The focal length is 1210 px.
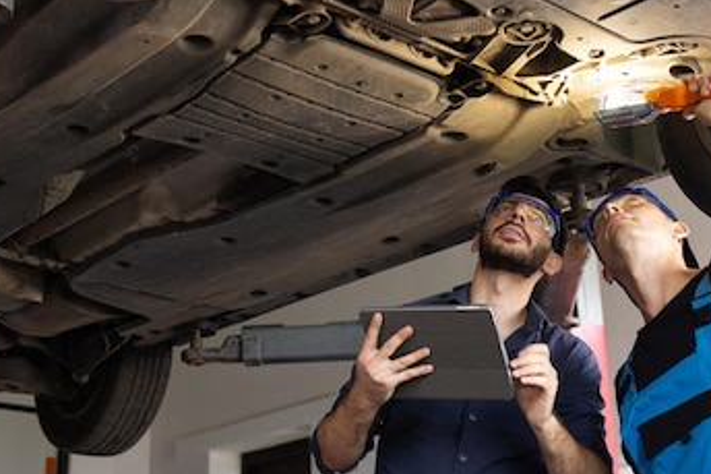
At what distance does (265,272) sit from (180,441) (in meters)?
5.23

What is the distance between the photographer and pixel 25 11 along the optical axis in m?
2.31

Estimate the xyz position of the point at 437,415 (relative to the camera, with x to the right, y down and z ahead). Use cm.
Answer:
(15, 33, 226)

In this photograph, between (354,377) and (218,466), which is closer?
(354,377)

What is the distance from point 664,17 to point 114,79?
3.54ft

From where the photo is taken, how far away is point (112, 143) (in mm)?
2711

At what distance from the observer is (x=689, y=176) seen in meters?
2.88

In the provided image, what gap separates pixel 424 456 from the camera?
2209mm

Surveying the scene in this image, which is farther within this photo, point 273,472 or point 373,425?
point 273,472

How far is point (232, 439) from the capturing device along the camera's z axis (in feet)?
25.9

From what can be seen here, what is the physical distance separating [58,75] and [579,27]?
3.36 feet

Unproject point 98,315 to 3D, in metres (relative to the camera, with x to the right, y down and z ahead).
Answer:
(-0.83, 0.25, 3.90)

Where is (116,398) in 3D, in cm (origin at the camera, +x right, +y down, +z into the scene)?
(-88, 59, 448)

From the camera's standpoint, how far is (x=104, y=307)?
3866 mm

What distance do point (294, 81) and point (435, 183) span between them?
1.93ft

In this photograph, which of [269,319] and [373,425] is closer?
[373,425]

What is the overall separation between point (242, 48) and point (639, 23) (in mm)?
757

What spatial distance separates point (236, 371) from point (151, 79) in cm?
573

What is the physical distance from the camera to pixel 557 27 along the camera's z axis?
2286mm

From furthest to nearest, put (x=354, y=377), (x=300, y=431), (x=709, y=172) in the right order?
(x=300, y=431) → (x=709, y=172) → (x=354, y=377)

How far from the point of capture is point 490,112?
8.94 feet

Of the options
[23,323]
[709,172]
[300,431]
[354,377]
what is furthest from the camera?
[300,431]

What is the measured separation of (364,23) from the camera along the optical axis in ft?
7.63
